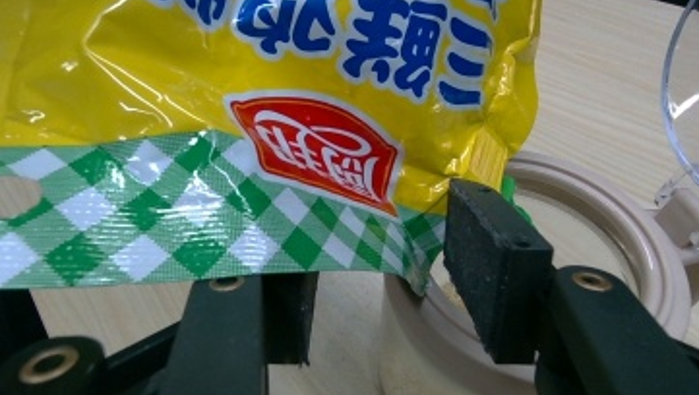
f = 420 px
depth of the surface at x=469, y=337
(in centimetres) Reply in plain English.
I'd estimate 10.0 centimeters.
Of the two, the surface at x=539, y=314 and the surface at x=663, y=153, which is closest to the camera? Reply in plain English.
Should be the surface at x=539, y=314.
Tell me how far it is between the surface at x=601, y=107 and the surface at x=636, y=121. (in centimetres) Reply in plain English.
Just about 2.5 centimeters.
